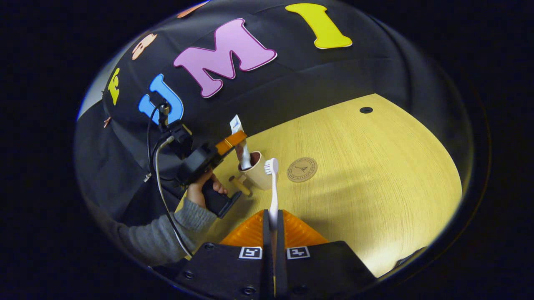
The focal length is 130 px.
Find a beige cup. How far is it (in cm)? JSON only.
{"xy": [257, 173], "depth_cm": 30.9}
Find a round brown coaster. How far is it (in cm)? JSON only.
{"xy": [302, 169], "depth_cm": 34.7}
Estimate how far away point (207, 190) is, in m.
0.226
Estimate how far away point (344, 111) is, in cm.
44.4
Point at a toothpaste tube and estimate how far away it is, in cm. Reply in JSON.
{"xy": [243, 155], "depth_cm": 31.6}
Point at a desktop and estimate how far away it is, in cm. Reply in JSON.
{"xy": [375, 179], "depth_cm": 20.7}
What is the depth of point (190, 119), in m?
0.598
